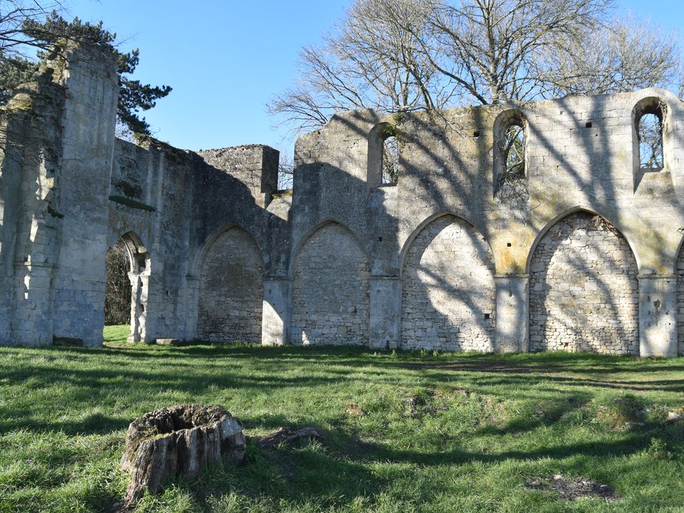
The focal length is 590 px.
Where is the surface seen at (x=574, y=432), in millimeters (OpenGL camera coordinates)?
(2744, -2081, -6941)

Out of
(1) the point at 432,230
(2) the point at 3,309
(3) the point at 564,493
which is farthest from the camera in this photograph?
(1) the point at 432,230

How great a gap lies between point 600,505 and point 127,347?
1203cm

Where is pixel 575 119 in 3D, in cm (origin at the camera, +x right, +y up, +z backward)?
(535, 315, -1349)

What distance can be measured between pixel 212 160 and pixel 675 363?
13.0m

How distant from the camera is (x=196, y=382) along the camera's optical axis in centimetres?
848

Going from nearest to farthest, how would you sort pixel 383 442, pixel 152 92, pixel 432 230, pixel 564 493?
pixel 564 493, pixel 383 442, pixel 432 230, pixel 152 92

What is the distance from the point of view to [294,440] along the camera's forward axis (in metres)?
5.94

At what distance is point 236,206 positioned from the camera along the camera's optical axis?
55.8ft

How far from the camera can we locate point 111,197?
14.7 metres

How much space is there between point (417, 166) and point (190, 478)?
11.5 metres

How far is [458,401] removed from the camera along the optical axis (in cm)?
792

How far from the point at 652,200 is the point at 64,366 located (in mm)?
11744

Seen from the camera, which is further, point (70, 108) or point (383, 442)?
point (70, 108)

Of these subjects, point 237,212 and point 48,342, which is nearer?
point 48,342

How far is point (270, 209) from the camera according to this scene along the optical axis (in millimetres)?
16590

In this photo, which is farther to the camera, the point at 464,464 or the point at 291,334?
the point at 291,334

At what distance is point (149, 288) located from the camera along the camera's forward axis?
16.0 m

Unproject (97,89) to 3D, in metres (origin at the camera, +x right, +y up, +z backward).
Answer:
(-5.51, 3.77, -13.54)

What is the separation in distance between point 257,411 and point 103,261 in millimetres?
7866

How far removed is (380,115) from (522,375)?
824cm

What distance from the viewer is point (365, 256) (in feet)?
50.4

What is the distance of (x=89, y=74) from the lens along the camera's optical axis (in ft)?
43.9
